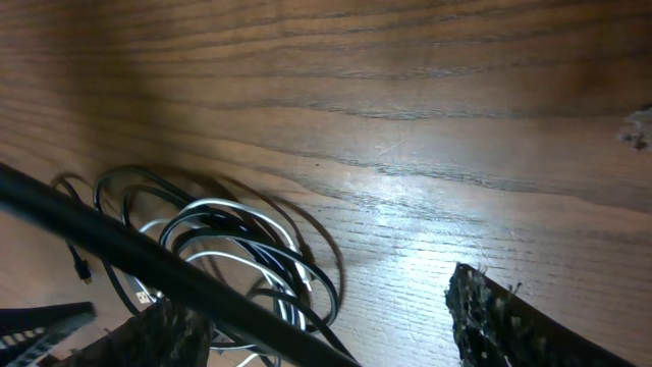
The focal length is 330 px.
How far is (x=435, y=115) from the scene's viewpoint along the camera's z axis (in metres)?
0.13

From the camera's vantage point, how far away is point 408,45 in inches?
5.02

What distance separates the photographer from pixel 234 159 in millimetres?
192

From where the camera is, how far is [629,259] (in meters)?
0.12

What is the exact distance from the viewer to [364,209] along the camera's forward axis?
0.17 metres

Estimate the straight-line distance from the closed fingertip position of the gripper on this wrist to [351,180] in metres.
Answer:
0.08

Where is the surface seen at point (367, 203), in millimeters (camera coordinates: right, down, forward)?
(22, 11, 165)

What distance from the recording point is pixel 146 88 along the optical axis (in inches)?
7.90

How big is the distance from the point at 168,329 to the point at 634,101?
0.493ft

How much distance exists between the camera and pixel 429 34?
0.12 metres

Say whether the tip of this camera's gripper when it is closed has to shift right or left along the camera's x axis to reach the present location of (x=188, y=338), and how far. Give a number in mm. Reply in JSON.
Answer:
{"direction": "left", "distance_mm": 34}

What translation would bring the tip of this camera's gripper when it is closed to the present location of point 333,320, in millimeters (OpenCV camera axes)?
(7, 53, 114)

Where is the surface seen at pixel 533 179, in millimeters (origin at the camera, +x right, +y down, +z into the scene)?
(82, -1, 127)

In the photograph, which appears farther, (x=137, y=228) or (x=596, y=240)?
(x=137, y=228)

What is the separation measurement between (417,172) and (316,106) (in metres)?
0.06

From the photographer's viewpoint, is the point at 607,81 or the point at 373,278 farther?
the point at 373,278

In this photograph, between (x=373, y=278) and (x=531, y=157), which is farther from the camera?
(x=373, y=278)

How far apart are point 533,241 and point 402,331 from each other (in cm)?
9.1

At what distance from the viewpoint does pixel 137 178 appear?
0.24 meters

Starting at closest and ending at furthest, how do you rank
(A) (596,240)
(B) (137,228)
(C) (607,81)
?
1. (C) (607,81)
2. (A) (596,240)
3. (B) (137,228)

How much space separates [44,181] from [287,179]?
10.97 inches

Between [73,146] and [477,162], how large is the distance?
294mm

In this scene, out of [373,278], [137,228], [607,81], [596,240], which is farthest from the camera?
[137,228]

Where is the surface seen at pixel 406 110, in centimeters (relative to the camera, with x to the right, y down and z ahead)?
(3.5, -3.0, 13.8)

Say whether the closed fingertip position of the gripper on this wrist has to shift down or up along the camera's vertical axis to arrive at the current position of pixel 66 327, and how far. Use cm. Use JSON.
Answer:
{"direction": "down", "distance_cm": 6.5}

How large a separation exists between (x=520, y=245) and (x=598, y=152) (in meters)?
0.05

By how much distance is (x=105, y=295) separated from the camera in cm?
36.1
